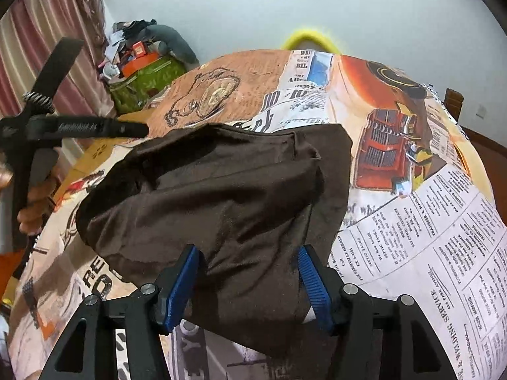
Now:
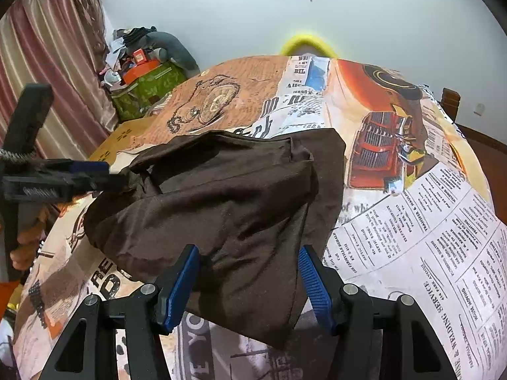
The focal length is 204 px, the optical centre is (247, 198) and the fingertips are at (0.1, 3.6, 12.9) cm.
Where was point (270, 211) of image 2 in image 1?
[272, 211]
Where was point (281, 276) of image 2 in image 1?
[283, 283]
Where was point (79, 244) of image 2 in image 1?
[72, 241]
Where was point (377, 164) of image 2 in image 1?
[384, 163]
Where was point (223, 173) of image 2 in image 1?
[222, 169]
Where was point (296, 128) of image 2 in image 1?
[299, 123]
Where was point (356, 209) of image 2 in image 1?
[362, 211]
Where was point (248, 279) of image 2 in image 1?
[248, 285]
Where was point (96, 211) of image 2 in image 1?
[87, 208]
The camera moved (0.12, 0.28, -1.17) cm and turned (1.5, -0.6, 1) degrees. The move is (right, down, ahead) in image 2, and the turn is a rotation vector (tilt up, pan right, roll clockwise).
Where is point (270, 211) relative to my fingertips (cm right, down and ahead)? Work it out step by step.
In image 1: (272, 211)
Lens distortion: small
With the camera's turn undone = (272, 211) rotated by (-1.5, 0.6, -1) degrees = (274, 216)
Disparity in y = 216 - 211 = 5 px, too small to triangulate
Depth ~ 14.0 cm
Right of the camera = (x - centre x) * depth / focal length = (270 - 247) * 14.0 / 204 = 1.6 cm
Down from the camera = (y - centre y) * depth / focal length = (211 - 198) * 14.0 / 204 = 0.9 cm
From the fingertips = (right, down, depth) - fingertips = (1.6, 0.9, 14.0) - (0.1, 3.6, 12.9) = (1.5, -2.7, 1.1) cm
Is that point where the fingertips would close? no
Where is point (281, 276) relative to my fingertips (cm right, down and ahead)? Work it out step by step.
In image 1: (283, 283)
Lens distortion: small
With the camera's turn undone = (283, 283) rotated by (-1.5, 0.6, -1) degrees = (287, 289)
Disparity in y = 289 - 276 = 13 px
Pixels from centre = 289 - 198 = 91 px
Depth = (focal length * move down - pixels from centre * move ahead) / disparity = (204 * 0.28 - 91 * (-1.17)) / 13 = (57.12 - (-106.47)) / 13 = 163.59 / 13 = 12.6 cm
Right of the camera ~ 2.2 cm
Down from the camera ~ 5.1 cm
From the fingertips = (right, down, depth) - fingertips = (2.2, 5.1, 12.6) - (0.1, 3.6, 12.9) = (2.1, 1.5, -0.3) cm
Is that point where the fingertips would close? maybe
